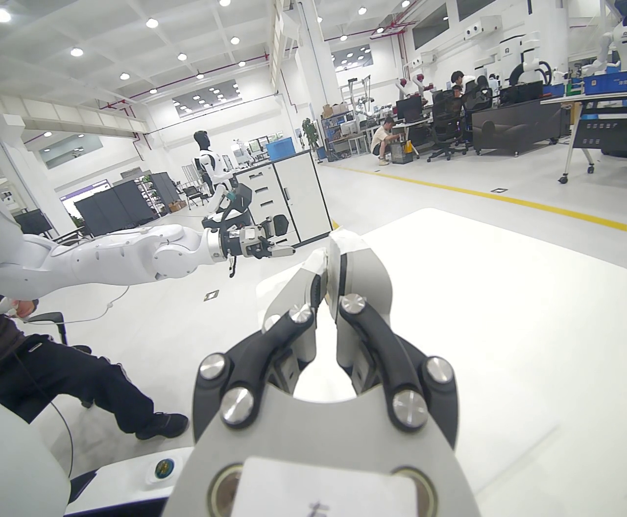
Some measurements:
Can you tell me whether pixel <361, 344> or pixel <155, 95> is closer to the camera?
pixel <361, 344>
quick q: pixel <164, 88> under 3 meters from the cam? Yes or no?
no
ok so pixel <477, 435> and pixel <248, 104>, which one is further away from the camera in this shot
pixel <248, 104>
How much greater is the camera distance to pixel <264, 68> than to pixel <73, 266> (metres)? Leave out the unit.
4.92
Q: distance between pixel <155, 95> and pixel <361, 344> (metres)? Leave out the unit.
7.13
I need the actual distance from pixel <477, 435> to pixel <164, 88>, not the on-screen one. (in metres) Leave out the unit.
7.13
